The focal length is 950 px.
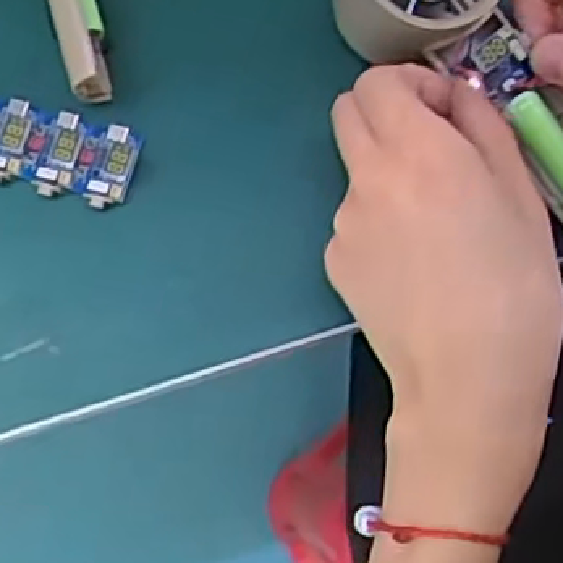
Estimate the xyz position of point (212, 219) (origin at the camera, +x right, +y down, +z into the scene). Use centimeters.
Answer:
(-2.8, -2.5, 38.2)

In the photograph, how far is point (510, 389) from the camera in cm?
30.0

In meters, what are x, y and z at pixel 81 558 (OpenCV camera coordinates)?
(-0.208, 0.288, 0.999)

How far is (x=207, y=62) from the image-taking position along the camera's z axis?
0.40 m

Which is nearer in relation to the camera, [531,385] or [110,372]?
[531,385]

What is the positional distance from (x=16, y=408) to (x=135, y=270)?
0.07 m

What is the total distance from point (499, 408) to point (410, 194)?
7.3cm

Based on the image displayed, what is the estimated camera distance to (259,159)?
391mm

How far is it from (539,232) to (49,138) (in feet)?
0.64

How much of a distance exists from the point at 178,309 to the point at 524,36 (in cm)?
16.9

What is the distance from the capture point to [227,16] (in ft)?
1.32

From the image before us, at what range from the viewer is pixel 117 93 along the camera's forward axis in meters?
0.39

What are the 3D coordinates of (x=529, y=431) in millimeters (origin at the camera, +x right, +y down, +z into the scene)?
(77, 47, 300)

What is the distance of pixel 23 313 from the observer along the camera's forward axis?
373 mm

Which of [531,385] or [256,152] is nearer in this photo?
[531,385]

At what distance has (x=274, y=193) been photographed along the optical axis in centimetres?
38.6

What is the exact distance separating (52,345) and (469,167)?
0.17 m

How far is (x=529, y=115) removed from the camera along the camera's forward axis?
1.182 feet

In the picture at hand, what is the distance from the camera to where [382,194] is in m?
0.32

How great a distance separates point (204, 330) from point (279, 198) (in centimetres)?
6.2
